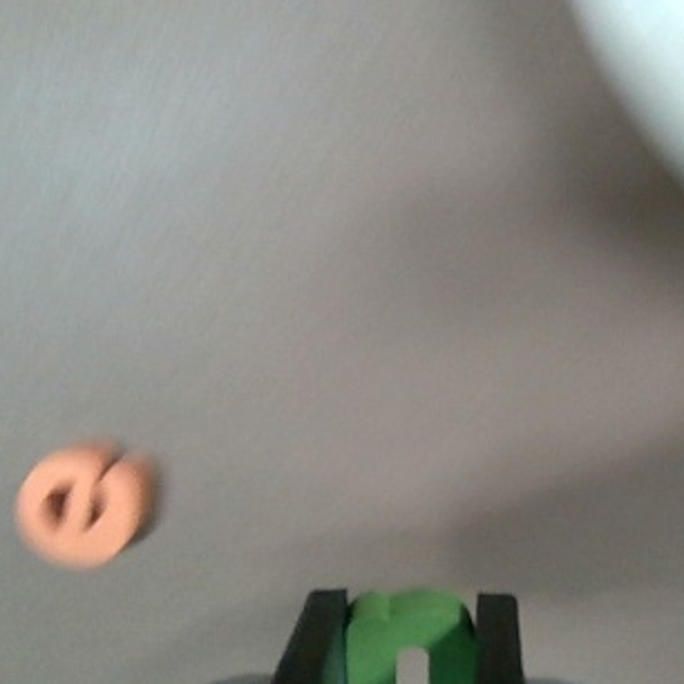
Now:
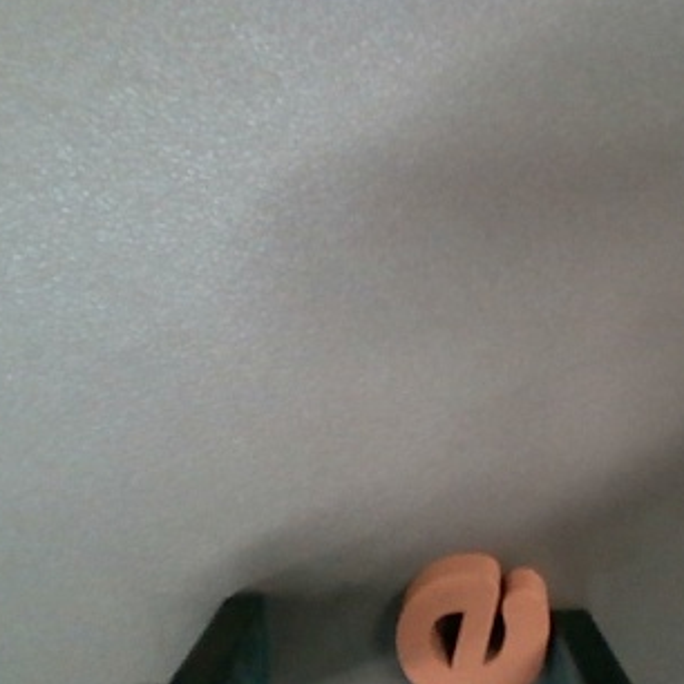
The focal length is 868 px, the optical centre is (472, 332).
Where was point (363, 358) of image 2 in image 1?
[2, 283]
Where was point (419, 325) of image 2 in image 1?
[44, 260]
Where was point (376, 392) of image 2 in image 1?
[12, 310]
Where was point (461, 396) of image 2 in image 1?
[76, 318]
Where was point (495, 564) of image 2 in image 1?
[100, 451]
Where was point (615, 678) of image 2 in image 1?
on the gripper
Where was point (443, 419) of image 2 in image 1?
[63, 335]
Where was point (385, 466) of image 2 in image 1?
[18, 368]
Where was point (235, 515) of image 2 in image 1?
out of view
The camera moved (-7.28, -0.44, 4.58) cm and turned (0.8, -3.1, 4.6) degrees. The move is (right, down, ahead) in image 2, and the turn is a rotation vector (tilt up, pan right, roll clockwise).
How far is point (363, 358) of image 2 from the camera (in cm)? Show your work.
Match in image 1: (2, 283)
Lens distortion: small
Corrected for the turn = (2, 283) rotated by (-0.8, 3.1, -4.6) degrees = (59, 331)
Parallax in x = 59 - 363 = -304 px
Pixels from centre = 59 - 472 = -413 px
Depth = (focal length · move right - pixels from centre · move ahead) / parallax = (868 · (-7.28) - (-413) · 4.58) / (-304) = (-6319.04 - (-1891.54)) / (-304) = -4427.5 / (-304) = 14.6 cm
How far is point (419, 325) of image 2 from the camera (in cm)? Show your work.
Match in image 1: (44, 260)
Lens distortion: small
Corrected for the turn = (44, 260) rotated by (-0.8, 3.1, -4.6) degrees = (97, 306)
Parallax in x = 97 - 419 = -322 px
Pixels from centre = 97 - 472 = -375 px
Depth = (focal length · move right - pixels from centre · move ahead) / parallax = (868 · (-7.28) - (-375) · 4.58) / (-322) = (-6319.04 - (-1717.5)) / (-322) = -4601.54 / (-322) = 14.3 cm
